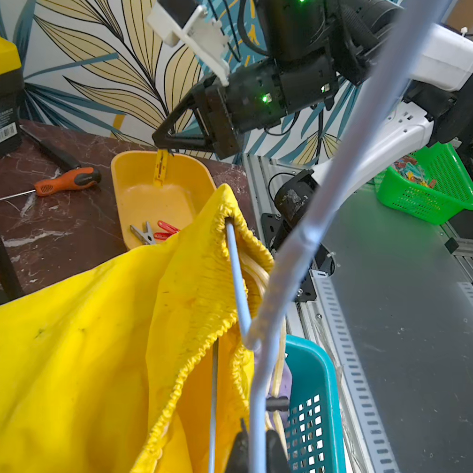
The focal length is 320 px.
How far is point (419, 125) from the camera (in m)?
0.471
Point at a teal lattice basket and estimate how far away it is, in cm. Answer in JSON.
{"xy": [315, 438], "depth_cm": 31.6}
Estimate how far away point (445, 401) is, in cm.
49.4
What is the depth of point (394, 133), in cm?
47.2
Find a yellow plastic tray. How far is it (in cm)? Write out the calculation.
Pixel: (168, 191)
Endpoints: (116, 202), (213, 182)
Size in the image = sqrt((213 - 116)^2 + (202 - 182)^2) = 99 px
Physical size ≈ 17.1 cm
Distance = focal length * physical size / size in the image = 320 * 17.1 / 99 = 55.3 cm
